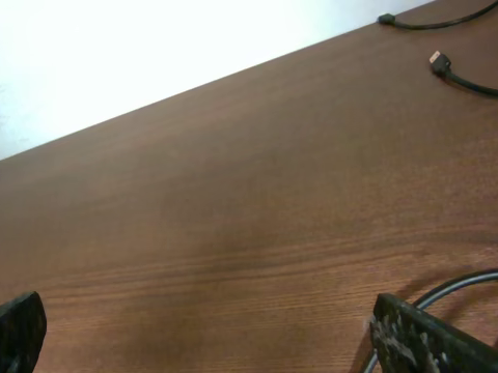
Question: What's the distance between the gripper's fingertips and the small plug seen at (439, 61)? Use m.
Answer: About 0.404 metres from the small plug seen at (439, 61).

